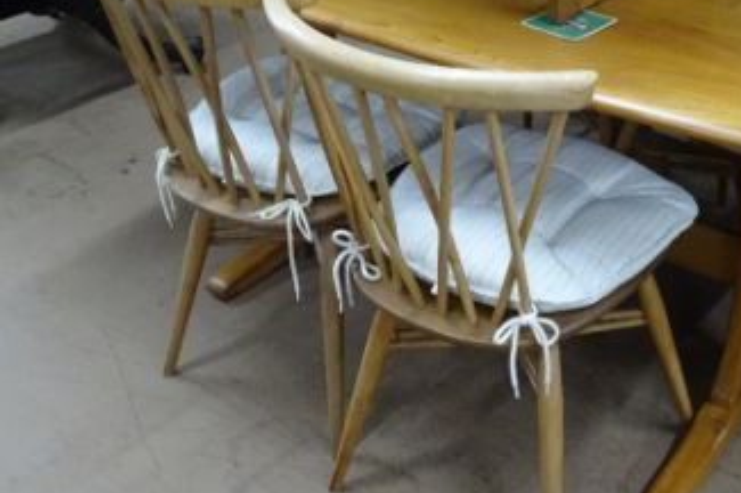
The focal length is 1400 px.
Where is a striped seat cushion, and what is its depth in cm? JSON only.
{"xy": [566, 224], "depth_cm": 186.8}
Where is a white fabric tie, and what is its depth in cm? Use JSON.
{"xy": [290, 220], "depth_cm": 193.6}
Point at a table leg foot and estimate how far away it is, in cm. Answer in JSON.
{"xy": [717, 427], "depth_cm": 209.4}
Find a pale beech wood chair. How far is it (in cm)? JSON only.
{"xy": [489, 231], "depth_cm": 179.9}
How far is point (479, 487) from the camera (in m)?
2.060
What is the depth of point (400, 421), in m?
2.170
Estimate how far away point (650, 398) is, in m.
2.200
